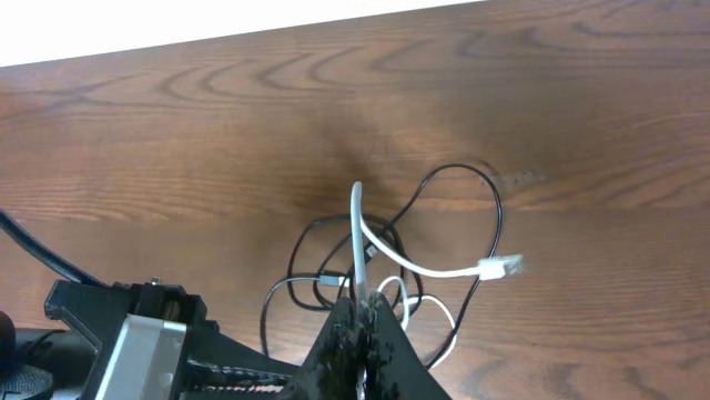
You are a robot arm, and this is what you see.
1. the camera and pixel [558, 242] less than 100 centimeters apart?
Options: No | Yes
Yes
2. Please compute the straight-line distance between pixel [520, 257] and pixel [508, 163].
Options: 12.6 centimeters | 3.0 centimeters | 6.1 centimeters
12.6 centimeters
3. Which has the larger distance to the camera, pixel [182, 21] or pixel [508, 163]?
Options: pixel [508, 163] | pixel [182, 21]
pixel [182, 21]
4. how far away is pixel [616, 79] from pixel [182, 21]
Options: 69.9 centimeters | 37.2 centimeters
69.9 centimeters
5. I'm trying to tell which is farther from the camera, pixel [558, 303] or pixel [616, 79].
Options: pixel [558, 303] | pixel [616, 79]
pixel [616, 79]
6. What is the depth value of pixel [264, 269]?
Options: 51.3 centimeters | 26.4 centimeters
51.3 centimeters
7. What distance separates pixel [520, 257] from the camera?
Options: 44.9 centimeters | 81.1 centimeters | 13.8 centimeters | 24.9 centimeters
44.9 centimeters
